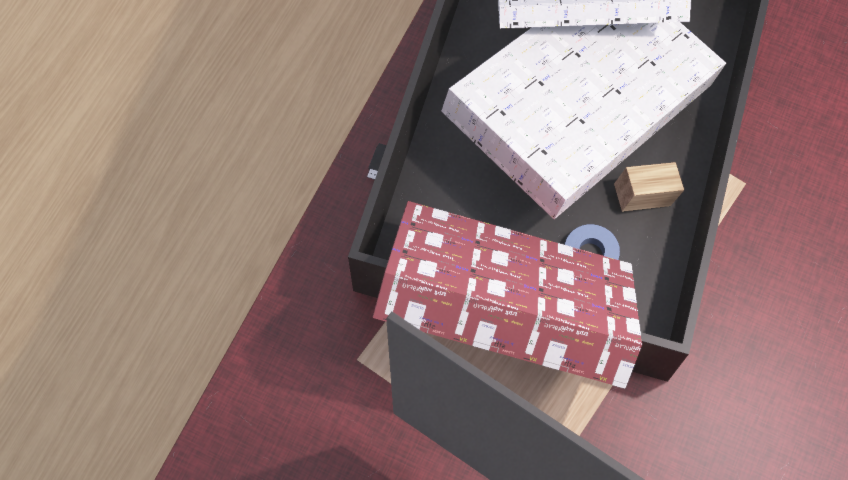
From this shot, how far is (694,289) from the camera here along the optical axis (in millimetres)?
1356

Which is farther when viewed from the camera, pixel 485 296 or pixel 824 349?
pixel 824 349

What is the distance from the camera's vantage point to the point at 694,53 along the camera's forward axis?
1.50 meters

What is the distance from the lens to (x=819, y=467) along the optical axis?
1398 mm

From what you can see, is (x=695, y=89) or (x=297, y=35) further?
(x=297, y=35)

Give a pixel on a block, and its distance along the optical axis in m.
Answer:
(648, 186), 1.467 m

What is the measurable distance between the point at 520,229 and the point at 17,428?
3.818 ft

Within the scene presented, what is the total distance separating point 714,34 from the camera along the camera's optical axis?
5.285ft

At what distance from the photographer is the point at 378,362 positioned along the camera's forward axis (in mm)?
1441

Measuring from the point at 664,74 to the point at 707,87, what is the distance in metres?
0.09

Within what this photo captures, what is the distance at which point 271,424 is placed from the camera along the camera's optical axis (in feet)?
4.63

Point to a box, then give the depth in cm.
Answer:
(578, 101), 143.2 cm

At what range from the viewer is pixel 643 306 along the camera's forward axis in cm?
146.7

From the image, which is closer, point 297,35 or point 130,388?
point 130,388

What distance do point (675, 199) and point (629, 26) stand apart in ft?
0.74

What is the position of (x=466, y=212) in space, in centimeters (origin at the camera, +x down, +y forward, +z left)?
(-3.5, 151.2, -5.4)

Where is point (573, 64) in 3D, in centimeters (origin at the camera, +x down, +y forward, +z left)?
(-21.5, 145.6, -18.3)

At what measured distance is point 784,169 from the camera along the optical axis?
5.053 feet

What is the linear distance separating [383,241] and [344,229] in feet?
0.17
